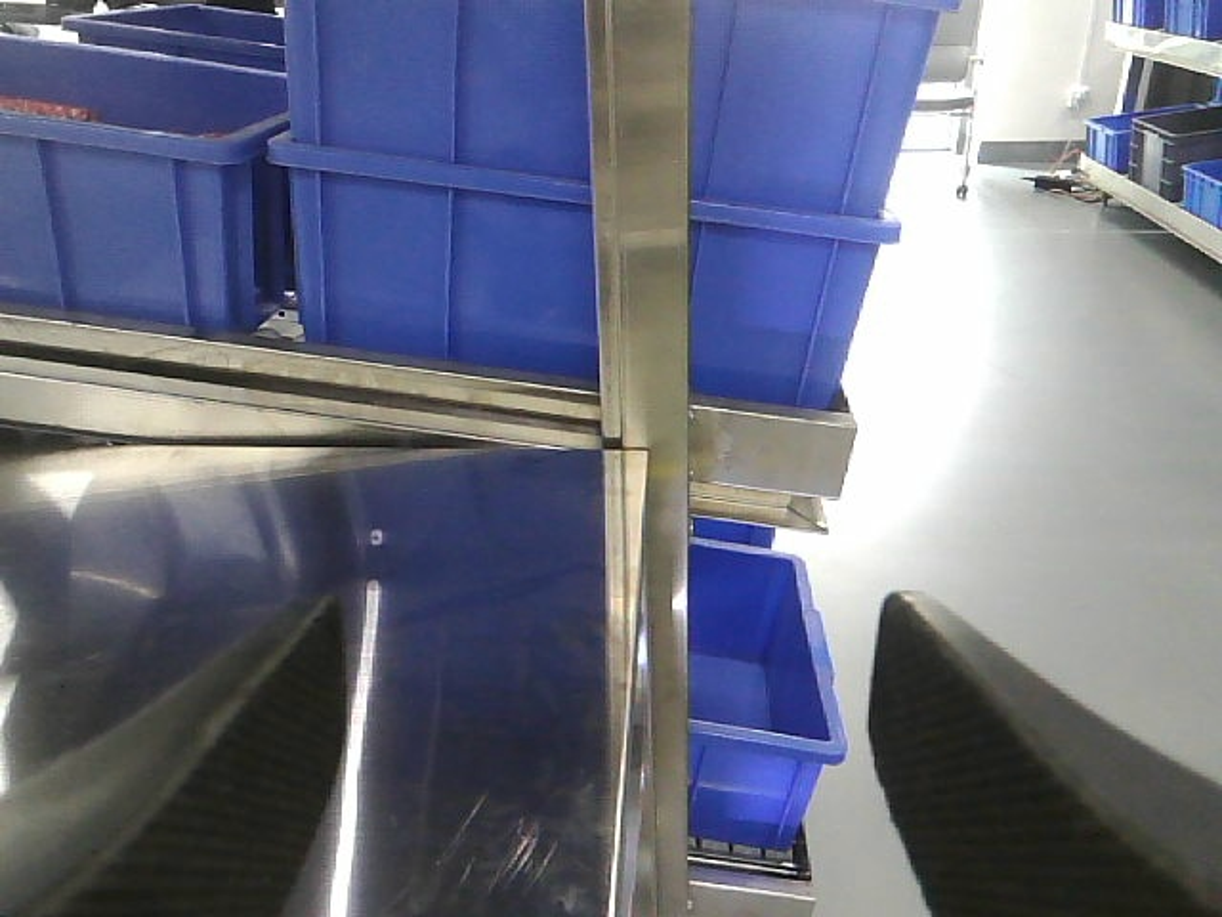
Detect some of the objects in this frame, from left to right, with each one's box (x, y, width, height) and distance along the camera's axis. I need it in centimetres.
1. blue plastic bin: [0, 36, 286, 295]; 72.5 cm
2. metal shelving rack: [0, 0, 855, 917]; 77.7 cm
3. blue plastic bin: [63, 4, 221, 69]; 116.9 cm
4. blue plastic bin: [269, 138, 630, 271]; 75.7 cm
5. blue plastic bin: [286, 0, 673, 218]; 69.1 cm
6. blue plastic bin: [689, 541, 159, 307]; 134.7 cm

